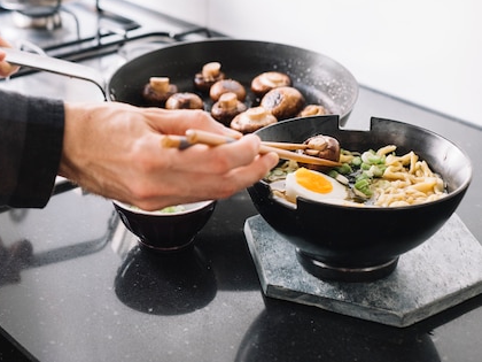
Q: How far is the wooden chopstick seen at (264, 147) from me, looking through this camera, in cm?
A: The depth of the wooden chopstick seen at (264, 147) is 118.3 cm.
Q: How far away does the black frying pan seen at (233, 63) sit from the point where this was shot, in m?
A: The black frying pan seen at (233, 63) appears at a camera distance of 1.637 m.
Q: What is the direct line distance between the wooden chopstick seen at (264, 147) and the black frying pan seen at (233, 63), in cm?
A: The actual distance between the wooden chopstick seen at (264, 147) and the black frying pan seen at (233, 63) is close to 46.4 cm.
